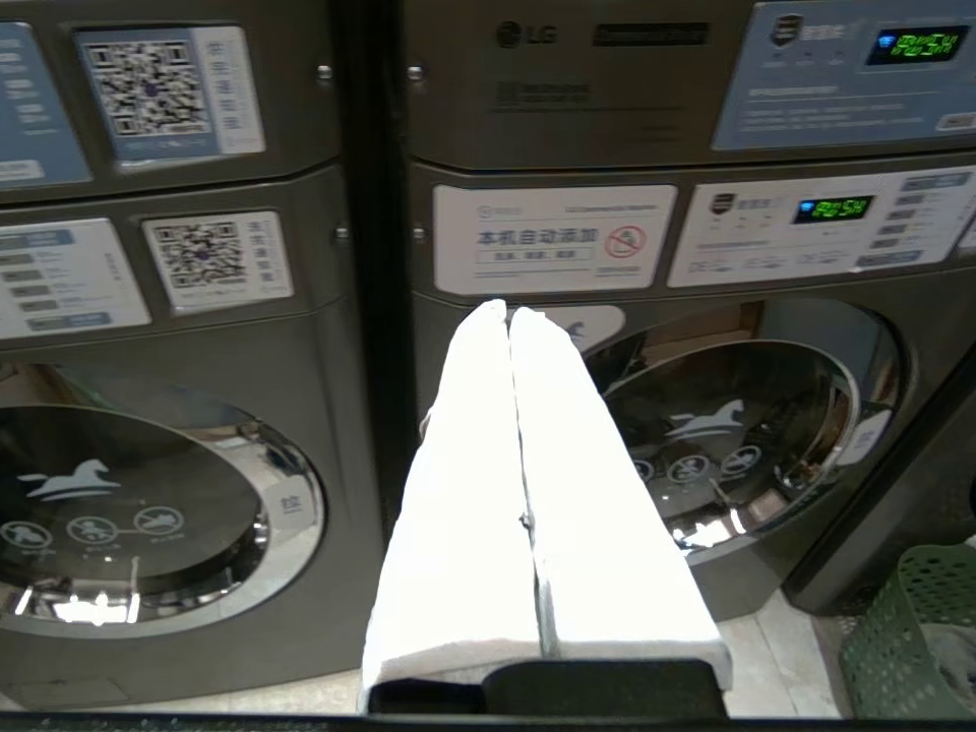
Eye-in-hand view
Operator: Any idea how wide the QR code sticker @ (145, 72) is?
(A) 116 millimeters (B) 65 millimeters (C) 37 millimeters
Robot: (B)
